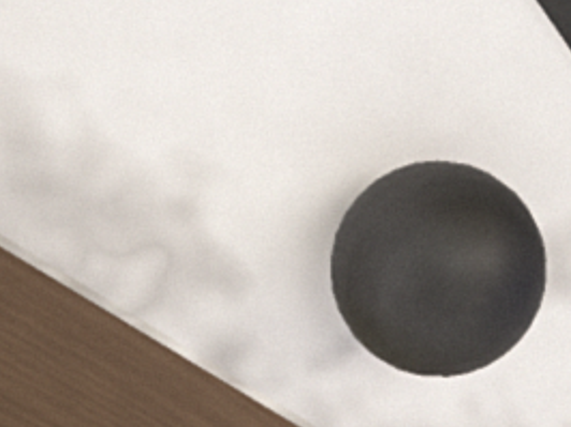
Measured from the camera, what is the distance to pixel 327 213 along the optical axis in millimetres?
123

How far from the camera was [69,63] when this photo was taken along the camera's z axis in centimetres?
11.2

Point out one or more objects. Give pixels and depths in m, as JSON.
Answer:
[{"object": "ball", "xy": [438, 269], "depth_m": 0.100}]

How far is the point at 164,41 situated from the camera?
0.11 metres

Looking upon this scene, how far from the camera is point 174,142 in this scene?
116 mm

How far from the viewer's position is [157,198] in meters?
0.12

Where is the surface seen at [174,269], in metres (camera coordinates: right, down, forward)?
(-0.014, 0.007, 0.122)

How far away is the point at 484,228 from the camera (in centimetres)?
10.2

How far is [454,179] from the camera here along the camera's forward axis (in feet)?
0.35

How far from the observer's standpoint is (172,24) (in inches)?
4.41
